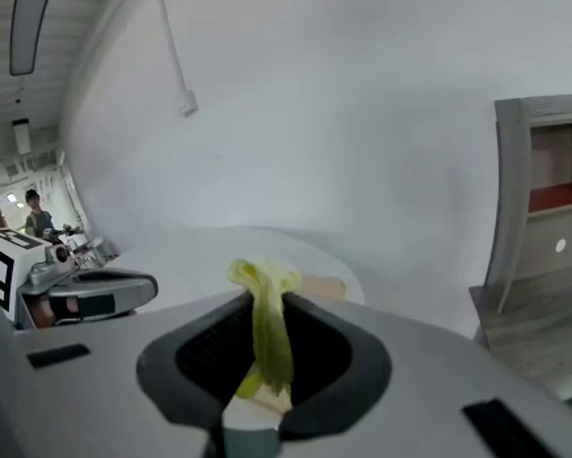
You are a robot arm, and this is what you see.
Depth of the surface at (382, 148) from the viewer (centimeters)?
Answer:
roughly 50 cm
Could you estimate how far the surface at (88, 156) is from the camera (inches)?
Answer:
roughly 51 in
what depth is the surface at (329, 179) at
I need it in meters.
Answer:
roughly 0.60 m
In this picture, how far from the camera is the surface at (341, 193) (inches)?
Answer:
roughly 24 in
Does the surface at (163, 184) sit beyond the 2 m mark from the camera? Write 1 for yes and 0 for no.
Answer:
0
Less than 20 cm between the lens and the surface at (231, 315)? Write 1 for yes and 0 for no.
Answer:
1
